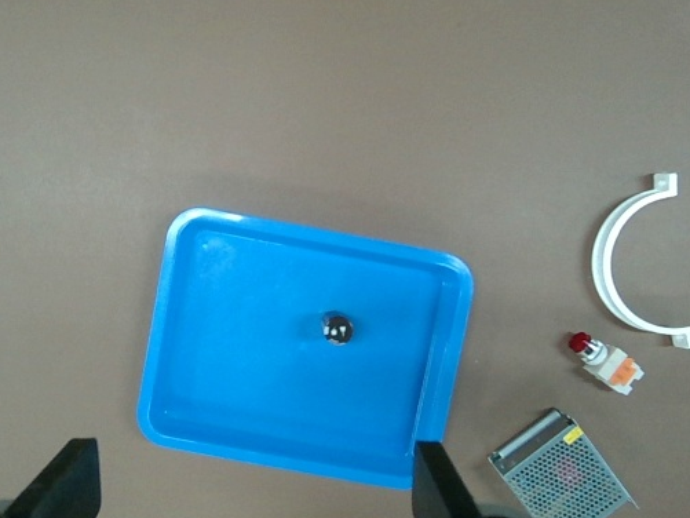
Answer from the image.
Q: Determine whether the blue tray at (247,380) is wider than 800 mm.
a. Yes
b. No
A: b. No
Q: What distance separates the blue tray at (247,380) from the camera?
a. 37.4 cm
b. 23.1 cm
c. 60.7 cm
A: c. 60.7 cm
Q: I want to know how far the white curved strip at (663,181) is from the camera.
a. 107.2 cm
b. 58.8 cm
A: b. 58.8 cm
